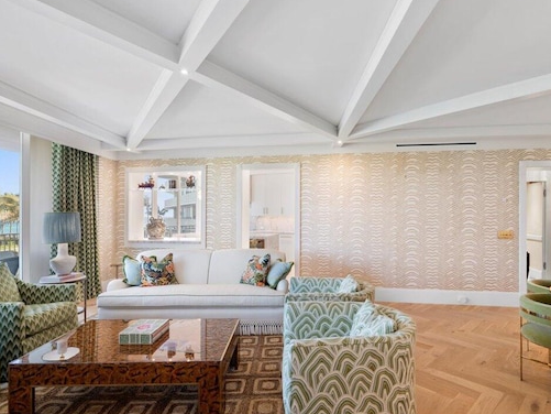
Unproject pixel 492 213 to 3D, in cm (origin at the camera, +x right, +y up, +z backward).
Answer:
(318, -9, -472)

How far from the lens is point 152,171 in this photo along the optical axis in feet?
19.3

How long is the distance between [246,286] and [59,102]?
2.91m

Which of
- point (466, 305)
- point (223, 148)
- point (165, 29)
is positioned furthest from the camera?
point (223, 148)

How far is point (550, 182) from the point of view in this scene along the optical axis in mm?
6326

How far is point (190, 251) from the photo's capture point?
4497 millimetres

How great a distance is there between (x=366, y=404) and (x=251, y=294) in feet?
7.01

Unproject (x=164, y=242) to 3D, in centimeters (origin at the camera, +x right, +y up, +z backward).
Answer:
(-191, -63, -591)

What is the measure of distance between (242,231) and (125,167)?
2.33m

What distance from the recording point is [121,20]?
2338mm

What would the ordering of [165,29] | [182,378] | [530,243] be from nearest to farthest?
[182,378]
[165,29]
[530,243]

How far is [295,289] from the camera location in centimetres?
326

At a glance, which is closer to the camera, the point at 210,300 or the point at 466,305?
the point at 210,300

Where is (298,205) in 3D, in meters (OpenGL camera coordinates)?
(0.38, 0.02, -5.37)

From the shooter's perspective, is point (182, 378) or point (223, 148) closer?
point (182, 378)

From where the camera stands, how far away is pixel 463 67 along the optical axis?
2829 mm

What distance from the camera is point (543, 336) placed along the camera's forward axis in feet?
7.58

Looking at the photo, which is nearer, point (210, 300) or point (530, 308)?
point (530, 308)

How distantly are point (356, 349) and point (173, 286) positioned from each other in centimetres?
276

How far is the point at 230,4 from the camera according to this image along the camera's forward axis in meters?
1.98

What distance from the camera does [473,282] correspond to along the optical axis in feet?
15.6

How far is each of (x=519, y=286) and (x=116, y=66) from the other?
5.69 meters

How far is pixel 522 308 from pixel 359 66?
2.33m
